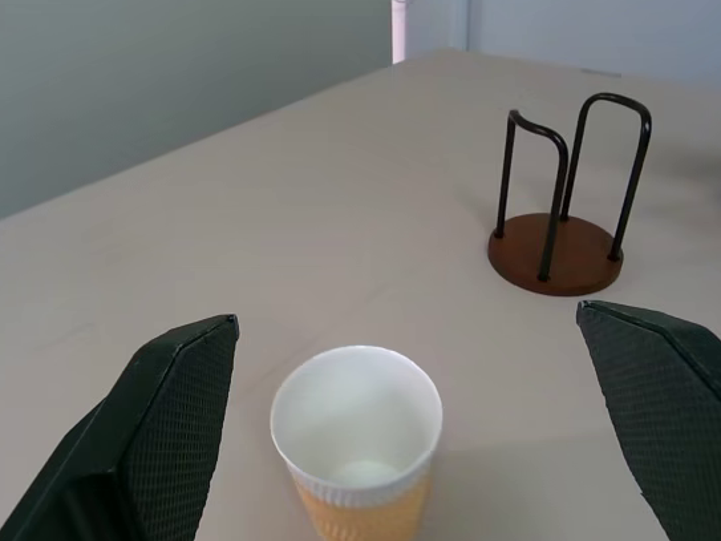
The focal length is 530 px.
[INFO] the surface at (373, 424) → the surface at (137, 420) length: 196 mm
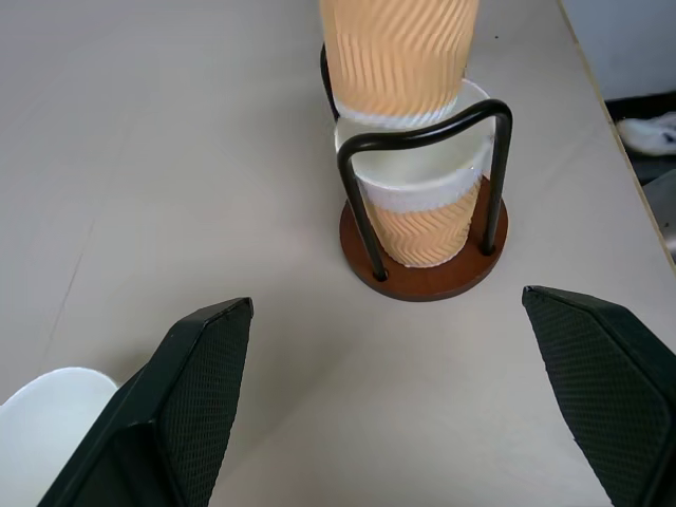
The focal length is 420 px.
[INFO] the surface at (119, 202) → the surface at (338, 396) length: 226 mm
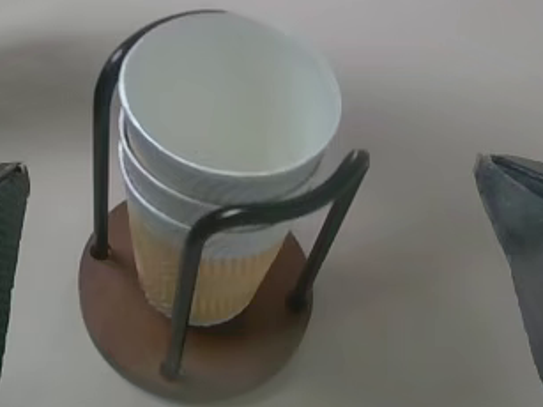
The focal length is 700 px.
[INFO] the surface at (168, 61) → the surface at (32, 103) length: 151 mm
